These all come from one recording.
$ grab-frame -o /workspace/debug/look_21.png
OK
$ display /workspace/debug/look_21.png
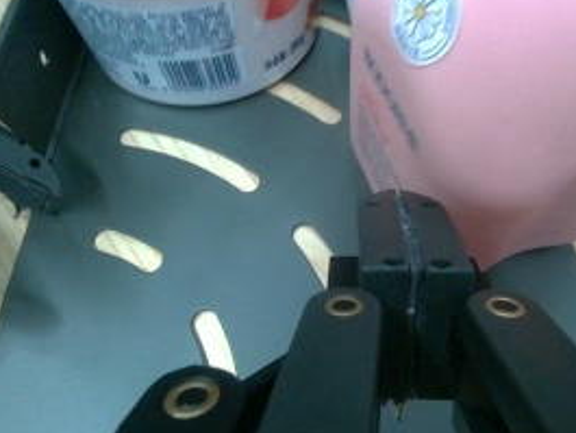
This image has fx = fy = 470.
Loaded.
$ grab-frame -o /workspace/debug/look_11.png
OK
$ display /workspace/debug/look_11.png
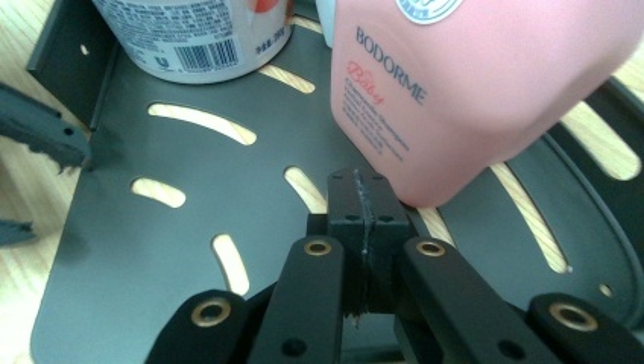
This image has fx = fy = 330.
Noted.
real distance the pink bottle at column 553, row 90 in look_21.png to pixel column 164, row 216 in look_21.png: 12 cm.
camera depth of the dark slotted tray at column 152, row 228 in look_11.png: 13 cm.
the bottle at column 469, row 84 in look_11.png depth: 7 cm.
